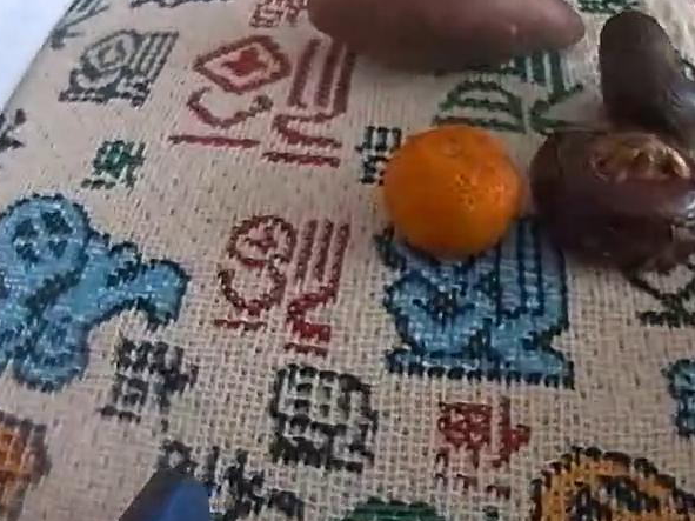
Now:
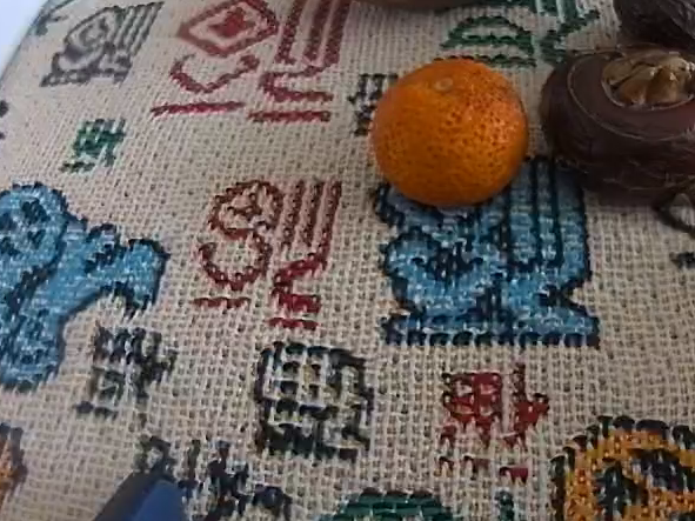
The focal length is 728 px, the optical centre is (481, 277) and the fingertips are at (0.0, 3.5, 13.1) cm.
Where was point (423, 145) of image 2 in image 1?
[431, 201]
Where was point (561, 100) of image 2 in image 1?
[552, 171]
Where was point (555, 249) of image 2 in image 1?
[538, 301]
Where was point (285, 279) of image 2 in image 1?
[298, 308]
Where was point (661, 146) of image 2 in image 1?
[637, 217]
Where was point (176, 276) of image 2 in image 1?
[197, 298]
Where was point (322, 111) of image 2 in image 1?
[332, 157]
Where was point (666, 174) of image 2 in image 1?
[638, 242]
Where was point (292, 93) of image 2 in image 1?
[304, 137]
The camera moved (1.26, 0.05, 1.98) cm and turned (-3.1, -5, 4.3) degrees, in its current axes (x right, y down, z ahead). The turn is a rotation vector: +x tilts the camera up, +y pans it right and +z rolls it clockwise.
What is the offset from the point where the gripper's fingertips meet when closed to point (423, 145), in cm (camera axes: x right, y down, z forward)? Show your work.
Same point in image 1: (431, 201)
Lens distortion: small
With the camera's turn undone = (431, 201) rotated by (3.1, 5, -4.3) degrees = (487, 163)
Disparity in x = 487 - 423 = 64 px
Pixels from centre = 487 - 481 = 6 px
Depth = (focal length * move right - pixels from centre * move ahead) / disparity = (728 * 1.26 - 6 * 1.98) / 64 = (917.28 - 11.88) / 64 = 905.4 / 64 = 14.1 cm
Right of the camera = (x - centre x) * depth / focal length = (423 - 481) * 14.1 / 728 = -1.1 cm
Down from the camera = (y - centre y) * depth / focal length = (145 - 277) * 14.1 / 728 = -2.6 cm
Offset = (right, down, depth) - fingertips = (-1.1, -2.6, 14.1) - (0.0, 3.5, 13.1) = (-1.1, -6.1, 1.0) cm
Between the fingers? no
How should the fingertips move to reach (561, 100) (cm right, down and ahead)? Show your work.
Same point in image 1: (552, 171)
Lens distortion: small
With the camera's turn undone = (552, 171) rotated by (3.1, 5, -4.3) degrees = (608, 121)
Disparity in x = 608 - 561 = 47 px
Pixels from centre = 608 - 481 = 127 px
Depth = (focal length * move right - pixels from centre * move ahead) / disparity = (728 * 1.26 - 127 * 1.98) / 47 = (917.28 - 251.46) / 47 = 665.82 / 47 = 14.2 cm
Right of the camera = (x - centre x) * depth / focal length = (561 - 481) * 14.2 / 728 = 1.6 cm
Down from the camera = (y - centre y) * depth / focal length = (100 - 277) * 14.2 / 728 = -3.5 cm
Offset = (right, down, depth) - fingertips = (1.6, -3.5, 14.2) - (0.0, 3.5, 13.1) = (1.6, -7.0, 1.1) cm
Between the fingers? no
